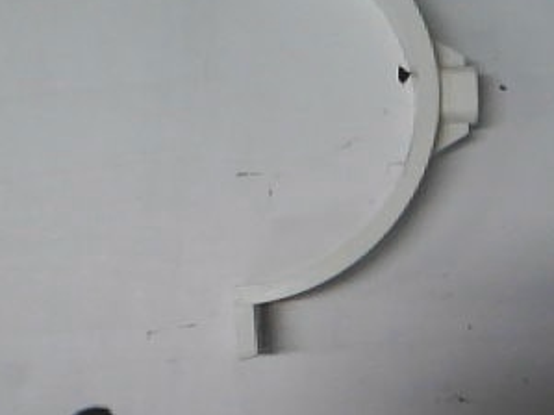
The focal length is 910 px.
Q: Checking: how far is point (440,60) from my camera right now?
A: Around 28.6 centimeters
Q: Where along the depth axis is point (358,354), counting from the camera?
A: Around 27.8 centimeters
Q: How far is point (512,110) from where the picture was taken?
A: Around 28.3 centimeters
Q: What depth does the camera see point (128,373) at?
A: Around 28.4 centimeters
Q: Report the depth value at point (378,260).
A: Around 28.1 centimeters
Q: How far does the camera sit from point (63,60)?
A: Around 29.7 centimeters
